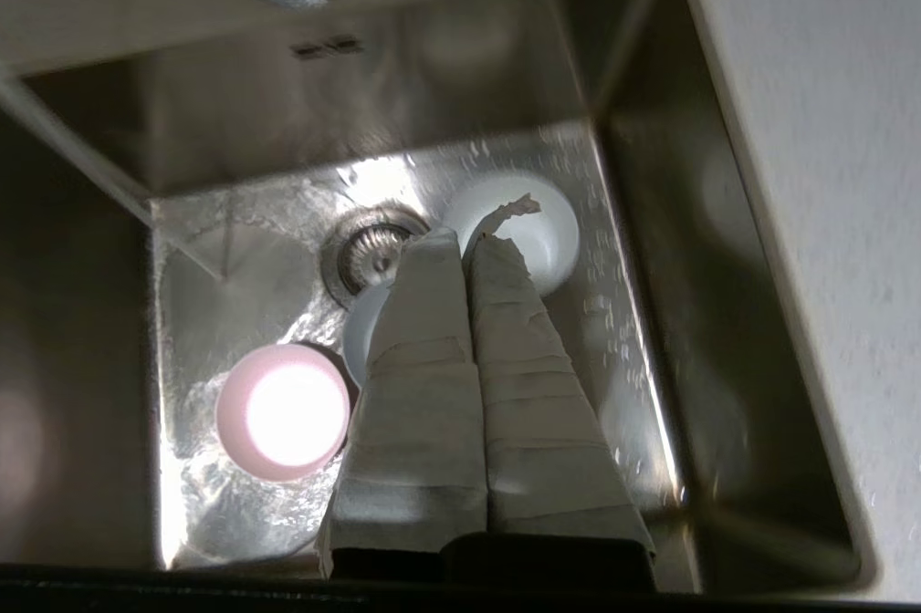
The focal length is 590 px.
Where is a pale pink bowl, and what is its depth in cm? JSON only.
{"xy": [284, 413], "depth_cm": 55.7}
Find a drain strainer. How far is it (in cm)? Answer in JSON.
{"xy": [368, 249], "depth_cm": 59.3}
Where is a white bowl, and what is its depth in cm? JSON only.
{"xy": [538, 224], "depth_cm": 54.1}
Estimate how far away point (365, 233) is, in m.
0.60
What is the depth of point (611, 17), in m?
0.44
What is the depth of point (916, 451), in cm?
29.9
